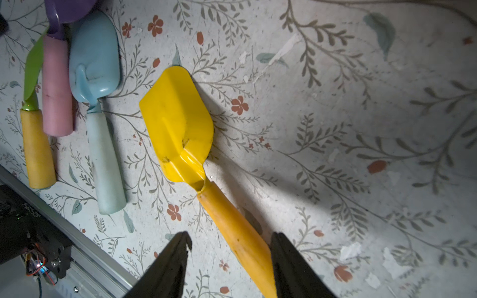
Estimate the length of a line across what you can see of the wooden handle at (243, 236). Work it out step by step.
Real size ~ 2.2 cm
Edge pixels: (229, 246), (254, 229)
Size in pixels = sqrt((254 - 229)**2 + (246 - 229)**2) = 30 px
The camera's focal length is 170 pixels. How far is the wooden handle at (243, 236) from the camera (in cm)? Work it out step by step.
Depth = focal length * real size / size in pixels = 170 * 2.2 / 30 = 12.5 cm
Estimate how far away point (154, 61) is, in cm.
16.0
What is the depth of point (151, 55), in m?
0.160
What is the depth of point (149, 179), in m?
0.184
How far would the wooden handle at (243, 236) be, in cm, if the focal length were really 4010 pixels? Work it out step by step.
Depth = focal length * real size / size in pixels = 4010 * 2.2 / 30 = 294.1 cm
